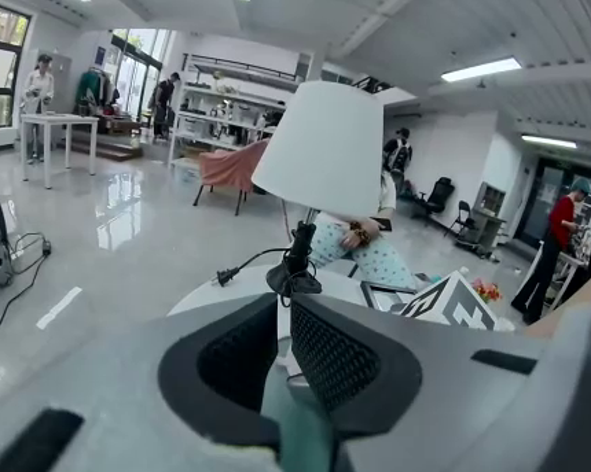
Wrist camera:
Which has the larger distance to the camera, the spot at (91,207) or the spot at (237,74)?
the spot at (237,74)
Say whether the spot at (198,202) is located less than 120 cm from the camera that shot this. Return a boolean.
false
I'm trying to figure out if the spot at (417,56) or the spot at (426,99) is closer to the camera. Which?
the spot at (417,56)
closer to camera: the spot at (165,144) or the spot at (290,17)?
the spot at (290,17)
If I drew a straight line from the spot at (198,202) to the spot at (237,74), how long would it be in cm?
225 cm
